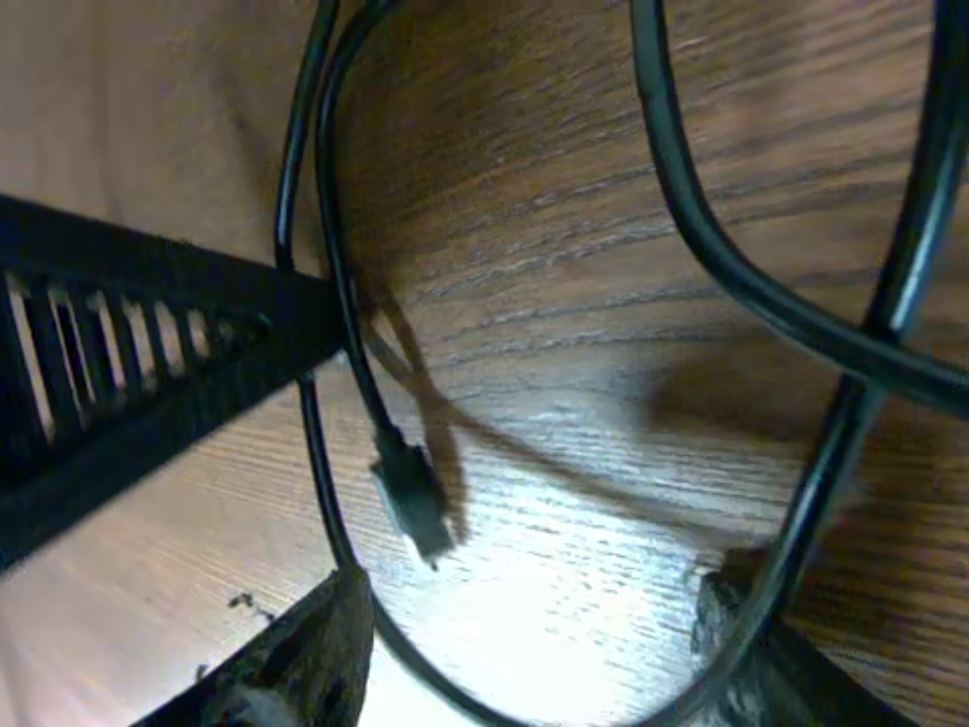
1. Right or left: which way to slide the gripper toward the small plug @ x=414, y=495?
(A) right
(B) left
B
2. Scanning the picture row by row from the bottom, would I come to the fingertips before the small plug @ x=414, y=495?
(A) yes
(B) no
A
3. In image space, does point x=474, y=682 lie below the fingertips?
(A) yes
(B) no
A
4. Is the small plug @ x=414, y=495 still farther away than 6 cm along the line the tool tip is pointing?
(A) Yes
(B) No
B
